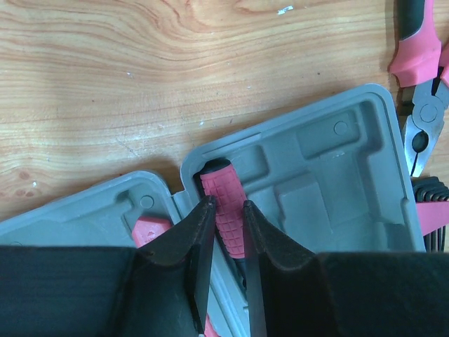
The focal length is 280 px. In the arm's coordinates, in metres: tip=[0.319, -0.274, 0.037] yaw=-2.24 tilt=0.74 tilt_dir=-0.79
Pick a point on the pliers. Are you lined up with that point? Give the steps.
Pliers: at (418, 64)
Going straight down, the gripper lands at: (227, 205)
Error right in the image ≈ 0.106 m
Error up in the image ≈ 0.079 m
Image right, in the arm's axes = (cos(yaw), sin(yaw)) = (cos(-2.24), sin(-2.24)) = (-0.620, -0.784)
Image up, in the arm's axes = (-sin(yaw), cos(yaw)) = (0.784, -0.620)
Move = error right × image right + error up × image up = 0.106 × (-0.620, -0.784) + 0.079 × (0.784, -0.620) = (-0.004, -0.132) m
Goal = tip + move = (0.319, -0.274) + (-0.004, -0.132) = (0.315, -0.406) m
Length of the move = √((-0.004)² + (-0.132)²) = 0.132 m
Lined up (within 0.02 m)? 0.132 ≥ 0.02, so no
